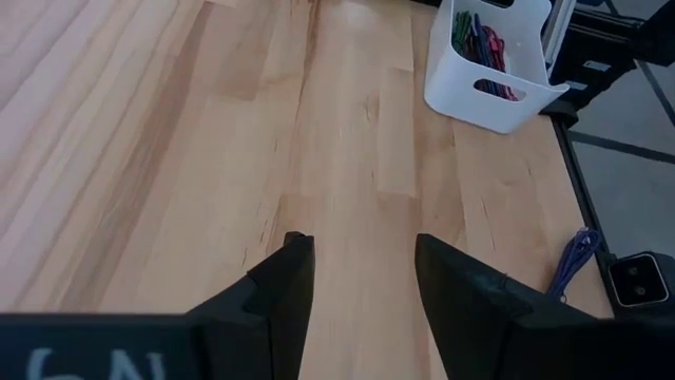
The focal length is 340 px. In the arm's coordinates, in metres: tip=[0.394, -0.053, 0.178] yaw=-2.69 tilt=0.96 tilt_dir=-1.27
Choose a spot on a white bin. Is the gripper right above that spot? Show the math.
White bin: pixel (496, 78)
Going straight down, the gripper lands at: (304, 352)
Error right in the picture ≈ 0.180 m
Error up in the picture ≈ 0.257 m
Picture right, in the arm's axes = (cos(yaw), sin(yaw)) = (cos(-2.69), sin(-2.69)) = (-0.900, -0.436)
Picture up, in the arm's axes = (-sin(yaw), cos(yaw)) = (0.436, -0.900)
Move = error right × picture right + error up × picture up = 0.180 × (-0.900, -0.436) + 0.257 × (0.436, -0.900) = (-0.050, -0.310) m
Goal = tip + move = (0.394, -0.053) + (-0.050, -0.310) = (0.344, -0.363) m
Length of the move = √((-0.050)² + (-0.310)²) = 0.314 m
Lined up (within 0.02 m)? 0.314 ≥ 0.02, so no
